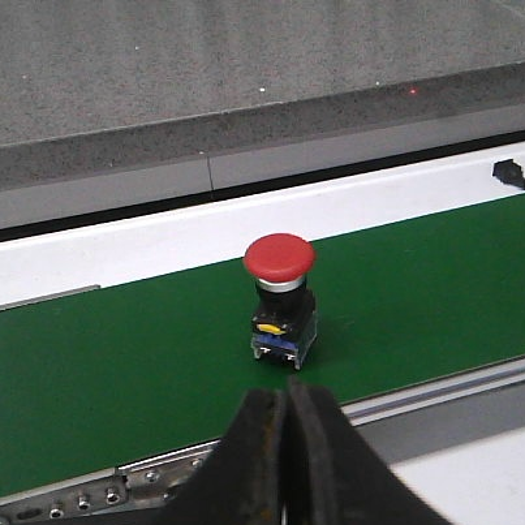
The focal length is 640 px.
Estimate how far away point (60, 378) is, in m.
0.387
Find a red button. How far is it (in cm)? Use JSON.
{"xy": [276, 257], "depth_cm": 33.5}
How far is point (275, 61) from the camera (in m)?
0.651
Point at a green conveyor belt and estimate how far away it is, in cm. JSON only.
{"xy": [112, 377], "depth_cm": 38.5}
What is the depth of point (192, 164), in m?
0.612
